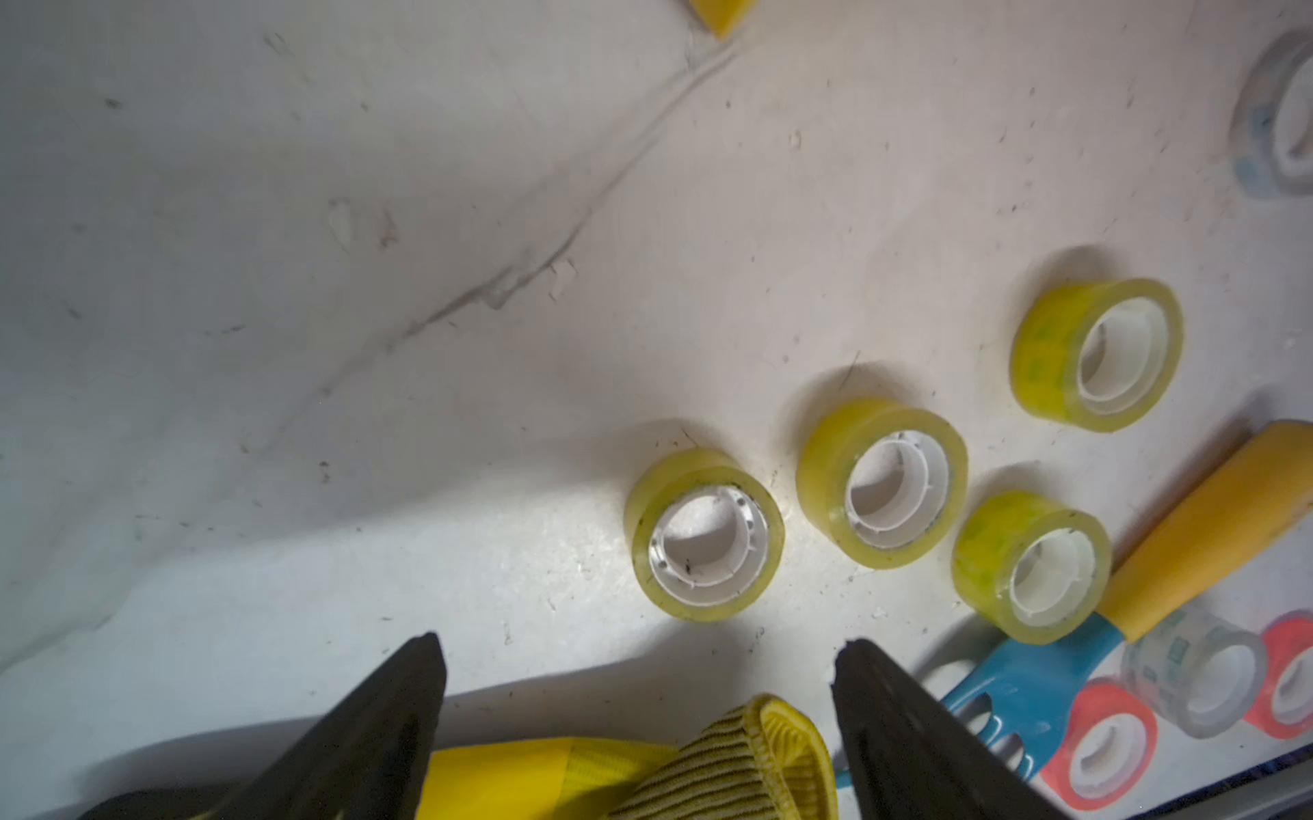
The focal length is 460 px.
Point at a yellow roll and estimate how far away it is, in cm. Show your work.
Pixel: (1064, 346)
Opposite edges: (1096, 283), (1096, 431)
Size in the image = 431 - 283 = 148 px
True size ~ 4.5 cm
Distance = focal length * true size / size in the image = 460 * 4.5 / 148 = 14.0 cm
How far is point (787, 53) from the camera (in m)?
0.128
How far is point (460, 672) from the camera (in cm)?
14.5
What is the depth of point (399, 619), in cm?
13.8
